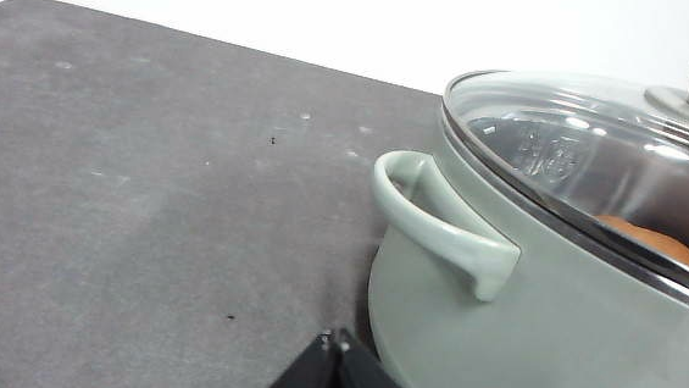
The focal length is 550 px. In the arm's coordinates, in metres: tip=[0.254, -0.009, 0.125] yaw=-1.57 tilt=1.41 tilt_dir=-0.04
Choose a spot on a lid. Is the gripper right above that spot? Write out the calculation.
Lid: at (582, 161)
Where the gripper would land: below the picture
Gap right in the picture ≈ 0.150 m
Gap up in the picture ≈ 0.201 m
Picture right, in the arm's axes = (cos(yaw), sin(yaw)) = (cos(-1.57), sin(-1.57)) = (0.001, -1.000)
Picture up, in the arm's axes = (-sin(yaw), cos(yaw)) = (1.000, 0.001)
Move = gap right × picture right + gap up × picture up = 0.150 × (0.001, -1.000) + 0.201 × (1.000, 0.001) = (0.201, -0.150) m
New position = tip + move = (0.254, -0.009) + (0.201, -0.150) = (0.455, -0.159) m
Distance to move = √(0.201² + (-0.150)²) = 0.251 m
Lined up (within 0.02 m)? 0.251 ≥ 0.02, so no
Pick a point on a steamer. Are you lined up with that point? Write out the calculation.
Steamer: at (545, 345)
Where the gripper would land: below the picture
Gap right in the picture ≈ 0.081 m
Gap up in the picture ≈ 0.046 m
Picture right, in the arm's axes = (cos(yaw), sin(yaw)) = (cos(-1.57), sin(-1.57)) = (0.001, -1.000)
Picture up, in the arm's axes = (-sin(yaw), cos(yaw)) = (1.000, 0.001)
Move = gap right × picture right + gap up × picture up = 0.081 × (0.001, -1.000) + 0.046 × (1.000, 0.001) = (0.046, -0.081) m
New position = tip + move = (0.254, -0.009) + (0.046, -0.081) = (0.300, -0.090) m
Distance to move = √(0.046² + (-0.081)²) = 0.093 m
Lined up (within 0.02 m)? 0.093 ≥ 0.02, so no
